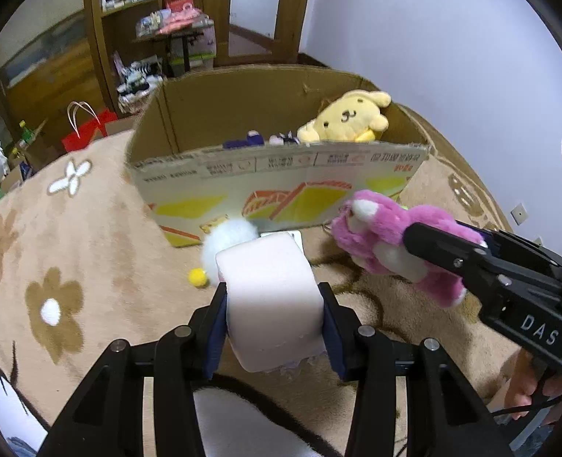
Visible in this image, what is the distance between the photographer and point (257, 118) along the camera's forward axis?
25.5 centimetres

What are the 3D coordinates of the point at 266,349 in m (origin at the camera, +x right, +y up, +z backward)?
(-0.006, -0.054, -0.092)

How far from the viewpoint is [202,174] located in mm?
132

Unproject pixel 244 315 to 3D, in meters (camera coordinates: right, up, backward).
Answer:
(-0.017, -0.040, -0.098)

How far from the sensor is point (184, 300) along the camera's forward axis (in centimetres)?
17.9

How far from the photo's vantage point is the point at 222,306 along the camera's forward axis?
9.8 centimetres

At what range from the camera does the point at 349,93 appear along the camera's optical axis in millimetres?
214

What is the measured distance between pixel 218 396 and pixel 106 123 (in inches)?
34.29

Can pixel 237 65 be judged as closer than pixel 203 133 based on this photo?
No

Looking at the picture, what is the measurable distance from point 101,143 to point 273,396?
1.409 feet

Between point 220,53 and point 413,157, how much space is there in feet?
6.297

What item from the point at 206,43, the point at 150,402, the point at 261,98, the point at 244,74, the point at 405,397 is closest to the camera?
the point at 150,402

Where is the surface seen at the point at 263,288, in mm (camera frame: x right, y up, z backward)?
(-9, -29, -107)

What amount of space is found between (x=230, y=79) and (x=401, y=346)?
0.866 feet

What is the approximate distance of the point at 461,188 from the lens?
1.002 feet

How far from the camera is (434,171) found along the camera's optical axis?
0.305 m

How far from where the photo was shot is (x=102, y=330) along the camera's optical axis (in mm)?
148

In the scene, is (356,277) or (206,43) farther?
(206,43)

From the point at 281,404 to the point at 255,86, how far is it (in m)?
0.313

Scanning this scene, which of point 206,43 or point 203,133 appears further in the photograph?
point 206,43

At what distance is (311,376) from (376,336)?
12.2 cm

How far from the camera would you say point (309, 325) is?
0.097 m

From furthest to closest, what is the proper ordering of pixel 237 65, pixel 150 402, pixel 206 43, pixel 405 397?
1. pixel 237 65
2. pixel 206 43
3. pixel 405 397
4. pixel 150 402
